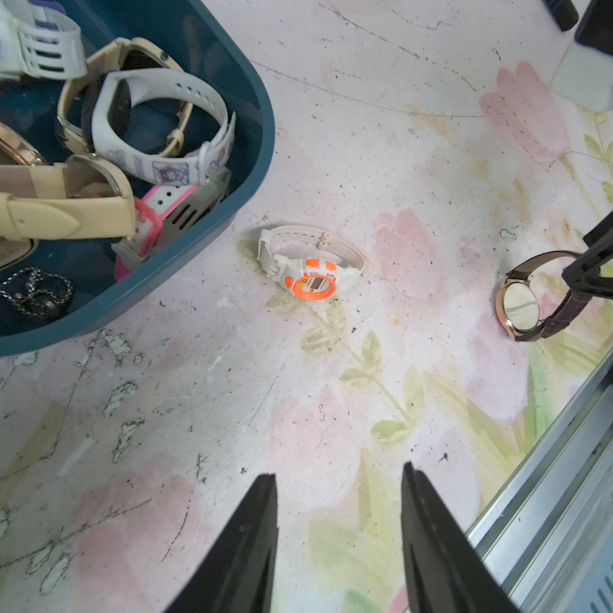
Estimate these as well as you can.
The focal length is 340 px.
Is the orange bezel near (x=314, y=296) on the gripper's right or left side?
Left

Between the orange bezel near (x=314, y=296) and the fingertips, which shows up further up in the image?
The orange bezel near (x=314, y=296)

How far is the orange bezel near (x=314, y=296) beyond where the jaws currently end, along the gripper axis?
12.8 centimetres

